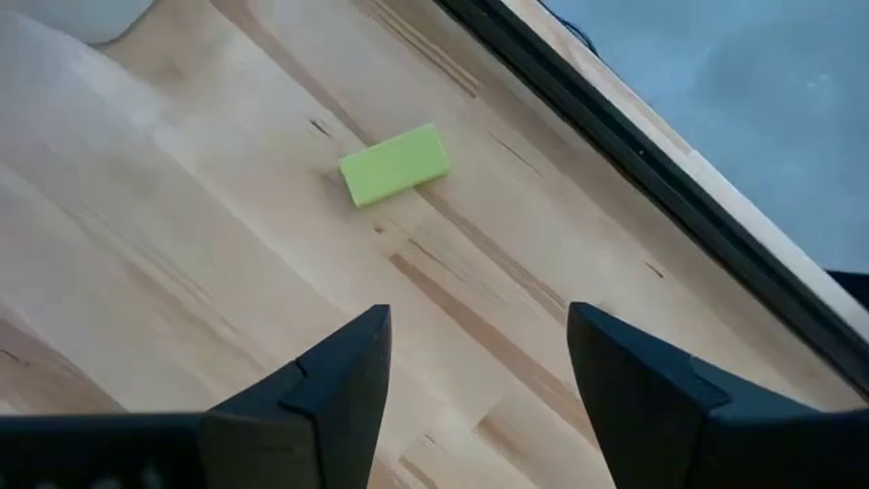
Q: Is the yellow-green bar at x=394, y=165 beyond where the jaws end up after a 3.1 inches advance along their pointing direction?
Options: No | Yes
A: Yes
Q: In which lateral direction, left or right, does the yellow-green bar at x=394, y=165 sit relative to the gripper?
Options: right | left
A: left
